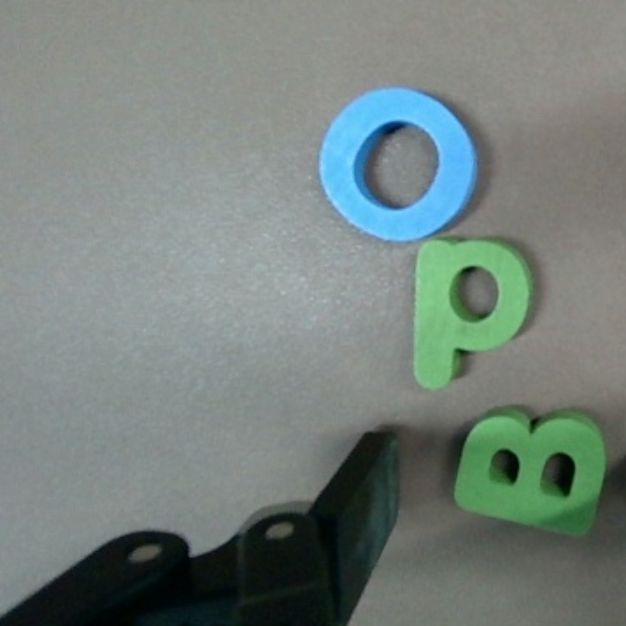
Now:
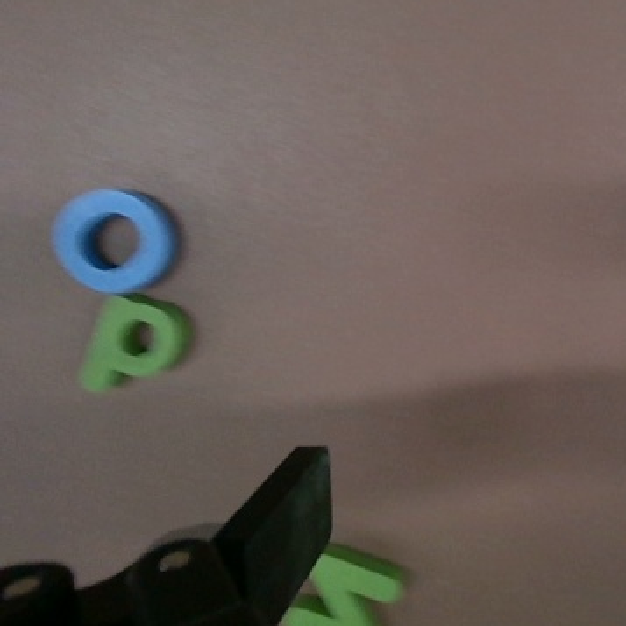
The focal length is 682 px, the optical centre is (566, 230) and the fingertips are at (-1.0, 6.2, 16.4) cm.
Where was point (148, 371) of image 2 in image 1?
[499, 341]
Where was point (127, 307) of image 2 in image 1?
[450, 253]
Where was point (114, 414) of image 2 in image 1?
[469, 416]
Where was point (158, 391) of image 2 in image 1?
[513, 371]
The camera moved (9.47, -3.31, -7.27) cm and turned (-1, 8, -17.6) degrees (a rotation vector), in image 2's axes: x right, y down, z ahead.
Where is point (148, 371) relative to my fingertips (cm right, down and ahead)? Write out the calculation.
Match in image 1: (499, 341)
Lens distortion: small
Without the rotation = (499, 341) rotated by (1, -8, 17.6) degrees = (373, 291)
Parallax in x = 373 - 148 = 225 px
Pixels from centre = 373 - 566 = -193 px
Depth = (focal length * move right - pixels from centre * move ahead) / parallax = (682 * 9.47 - (-193) * (-7.27)) / 225 = (6458.54 - 1403.11) / 225 = 5055.43 / 225 = 22.5 cm
Right of the camera = (x - centre x) * depth / focal length = (148 - 566) * 22.5 / 682 = -13.8 cm
Down from the camera = (y - centre y) * depth / focal length = (371 - 230) * 22.5 / 682 = 4.7 cm
From the fingertips = (right, down, depth) - fingertips = (-13.8, 4.7, 22.5) - (-1.0, 6.2, 16.4) = (-12.8, -1.5, 6.1) cm
Is that point where the fingertips would close? no
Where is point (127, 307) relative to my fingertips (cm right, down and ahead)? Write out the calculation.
Match in image 1: (450, 253)
Lens distortion: small
Without the rotation = (450, 253) rotated by (1, -8, 17.6) degrees = (351, 190)
Parallax in x = 351 - 127 = 224 px
Pixels from centre = 351 - 566 = -215 px
Depth = (focal length * move right - pixels from centre * move ahead) / parallax = (682 * 9.47 - (-215) * (-7.27)) / 224 = (6458.54 - 1563.05) / 224 = 4895.49 / 224 = 21.9 cm
Right of the camera ≈ -14.3 cm
Down from the camera ≈ 2.5 cm
From the fingertips = (right, down, depth) - fingertips = (-14.3, 2.5, 21.9) - (-1.0, 6.2, 16.4) = (-13.3, -3.7, 5.5) cm
Is that point where the fingertips would close? no
